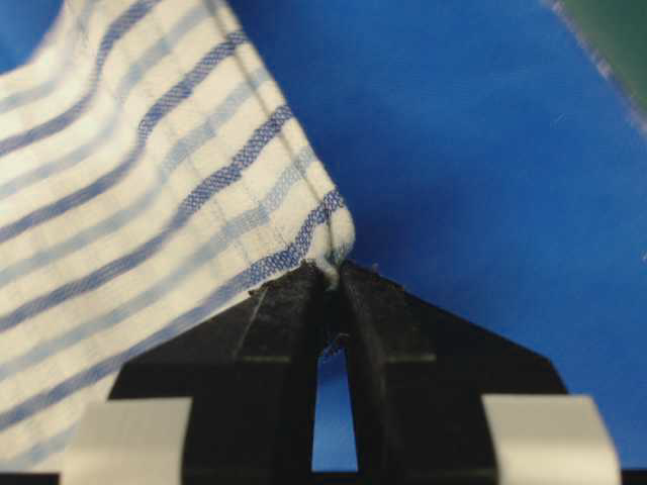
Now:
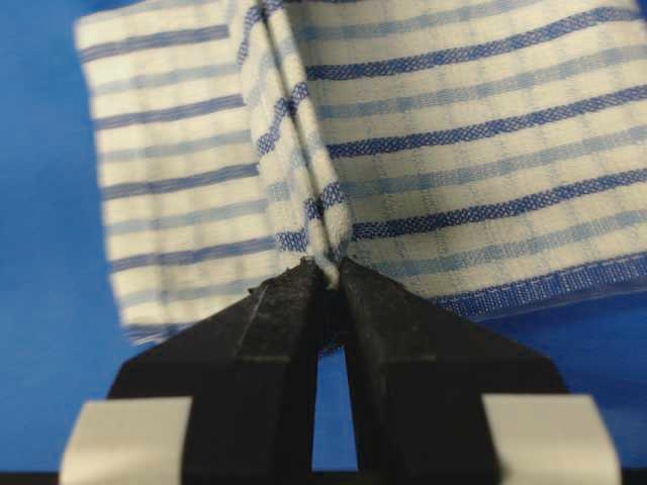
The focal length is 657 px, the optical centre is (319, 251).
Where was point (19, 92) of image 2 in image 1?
out of view
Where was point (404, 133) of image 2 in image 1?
out of view
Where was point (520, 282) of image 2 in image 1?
out of view
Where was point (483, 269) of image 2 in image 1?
out of view
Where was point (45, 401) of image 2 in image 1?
out of view
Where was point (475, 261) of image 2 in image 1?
out of view
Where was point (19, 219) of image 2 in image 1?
out of view
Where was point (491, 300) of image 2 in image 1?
out of view
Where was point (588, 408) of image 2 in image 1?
on the gripper
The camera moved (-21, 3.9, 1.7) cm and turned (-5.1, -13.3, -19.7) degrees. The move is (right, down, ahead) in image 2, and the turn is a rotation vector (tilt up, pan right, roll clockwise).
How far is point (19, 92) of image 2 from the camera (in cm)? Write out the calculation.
Match in image 1: out of view, so can't triangulate
Depth ≈ 22.9 cm
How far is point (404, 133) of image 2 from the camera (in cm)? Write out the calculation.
Match in image 1: out of view, so can't triangulate
Depth ≈ 20.2 cm
